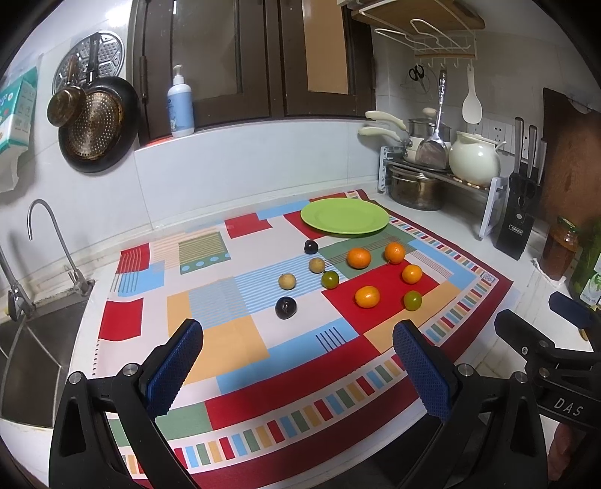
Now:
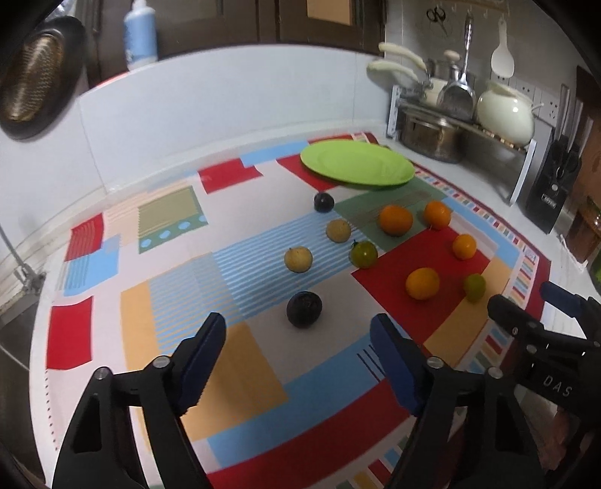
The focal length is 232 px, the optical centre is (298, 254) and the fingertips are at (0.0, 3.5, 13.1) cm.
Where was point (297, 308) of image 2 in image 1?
[280, 307]
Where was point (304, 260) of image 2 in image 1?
[290, 282]
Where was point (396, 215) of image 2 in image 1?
[357, 254]
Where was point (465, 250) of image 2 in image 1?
[410, 276]
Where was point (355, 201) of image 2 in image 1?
[336, 246]
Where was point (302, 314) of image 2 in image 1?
[283, 310]
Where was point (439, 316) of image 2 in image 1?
[379, 319]
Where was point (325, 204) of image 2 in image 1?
[311, 248]
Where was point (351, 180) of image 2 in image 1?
[335, 231]
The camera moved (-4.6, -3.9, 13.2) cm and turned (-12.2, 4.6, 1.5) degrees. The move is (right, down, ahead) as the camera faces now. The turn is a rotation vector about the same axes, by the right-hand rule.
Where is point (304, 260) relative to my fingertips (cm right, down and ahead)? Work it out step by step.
Match in image 1: (290, 282)
Lens distortion: small
Without the rotation = (290, 282) rotated by (12.2, -4.6, -1.5) degrees = (271, 233)
Parallax in x = 271 - 304 = -33 px
Pixels from centre = 271 - 298 = -27 px
Depth = (focal length * move right - pixels from centre * move ahead) / parallax = (232 * (-4.6) - (-27) * 13.2) / (-33) = (-1067.2 - (-356.4)) / (-33) = -710.8 / (-33) = 21.5 cm
Right of the camera = (x - centre x) * depth / focal length = (304 - 298) * 21.5 / 232 = 0.6 cm
Down from the camera = (y - centre y) * depth / focal length = (260 - 254) * 21.5 / 232 = 0.6 cm
From the fingertips = (right, down, depth) - fingertips = (0.6, 0.6, 21.5) - (0.0, 3.5, 13.1) = (0.6, -2.9, 8.4) cm
Would the fingertips close on that exact spot? no
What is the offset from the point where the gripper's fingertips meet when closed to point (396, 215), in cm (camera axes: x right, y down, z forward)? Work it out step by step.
Match in image 1: (357, 254)
Lens distortion: too large to triangulate
Depth ~ 25.3 cm
Right of the camera ~ 11.6 cm
Down from the camera ~ -4.7 cm
From the fingertips = (right, down, depth) - fingertips = (11.6, -4.7, 25.3) - (0.0, 3.5, 13.1) = (11.6, -8.2, 12.2) cm
Would the fingertips close on that exact spot? no
